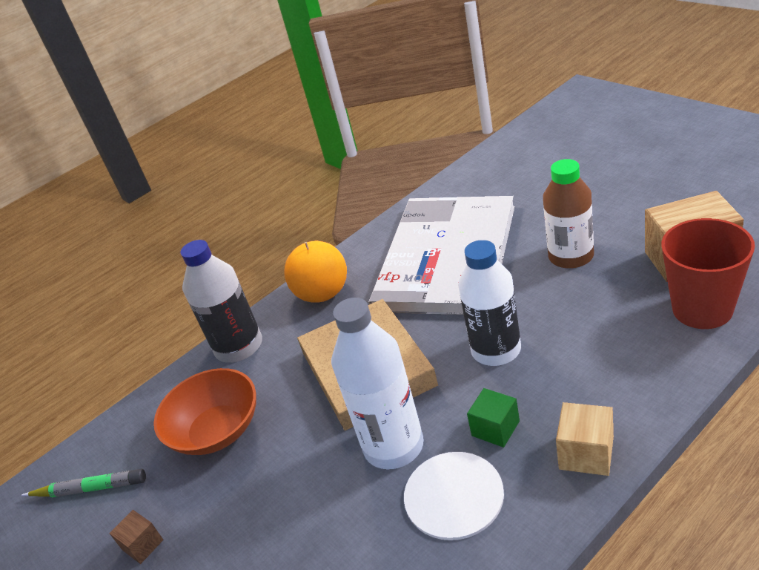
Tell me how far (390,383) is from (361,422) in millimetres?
55

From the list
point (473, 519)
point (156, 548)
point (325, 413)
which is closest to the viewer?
point (473, 519)

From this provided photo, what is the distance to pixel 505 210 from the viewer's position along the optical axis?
98.0cm

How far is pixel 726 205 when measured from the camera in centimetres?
82.6

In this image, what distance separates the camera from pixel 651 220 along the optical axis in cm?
84.0

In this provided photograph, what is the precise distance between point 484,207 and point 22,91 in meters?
2.915

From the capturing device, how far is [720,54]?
10.130ft

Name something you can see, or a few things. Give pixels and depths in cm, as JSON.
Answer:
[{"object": "block", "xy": [585, 439], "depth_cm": 66.0}, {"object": "cup", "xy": [706, 288], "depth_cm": 73.8}]

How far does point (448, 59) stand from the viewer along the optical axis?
197.2 centimetres

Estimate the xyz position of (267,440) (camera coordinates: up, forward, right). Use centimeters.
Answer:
(-16.0, 79.4, -11.5)

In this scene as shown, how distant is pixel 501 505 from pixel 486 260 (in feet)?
0.734

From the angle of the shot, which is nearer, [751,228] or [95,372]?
[751,228]

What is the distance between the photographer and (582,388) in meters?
0.759

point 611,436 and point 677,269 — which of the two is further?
point 677,269

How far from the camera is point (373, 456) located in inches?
28.66

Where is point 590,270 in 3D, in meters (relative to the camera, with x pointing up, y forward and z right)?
(0.017, 0.887, 0.243)

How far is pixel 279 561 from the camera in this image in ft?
2.240

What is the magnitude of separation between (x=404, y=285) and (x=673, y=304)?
29.7cm
